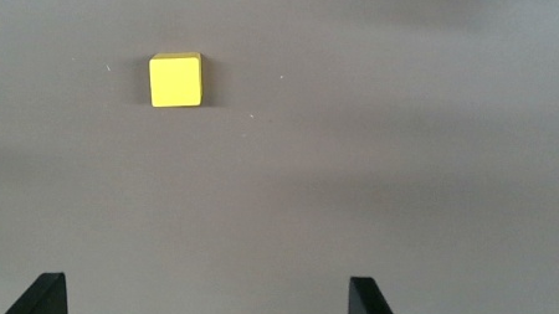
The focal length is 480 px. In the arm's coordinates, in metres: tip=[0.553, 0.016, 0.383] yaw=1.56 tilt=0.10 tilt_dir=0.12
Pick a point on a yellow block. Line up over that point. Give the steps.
Yellow block: pixel (175, 73)
Where the gripper would land: (226, 94)
Error right in the image ≈ -0.049 m
Error up in the image ≈ 0.031 m
Image right, in the arm's axes = (cos(yaw), sin(yaw)) = (cos(1.56), sin(1.56)) = (0.011, 1.000)
Image up, in the arm's axes = (-sin(yaw), cos(yaw)) = (-1.000, 0.011)
Move = error right · image right + error up · image up = -0.049 · (0.011, 1.000) + 0.031 · (-1.000, 0.011) = (-0.032, -0.049) m
Goal = tip + move = (0.553, 0.016) + (-0.032, -0.049) = (0.521, -0.033) m
Distance to move = √((-0.032)² + (-0.049)²) = 0.059 m
Lined up to begin with (within 0.02 m)? 0.059 ≥ 0.02, so no
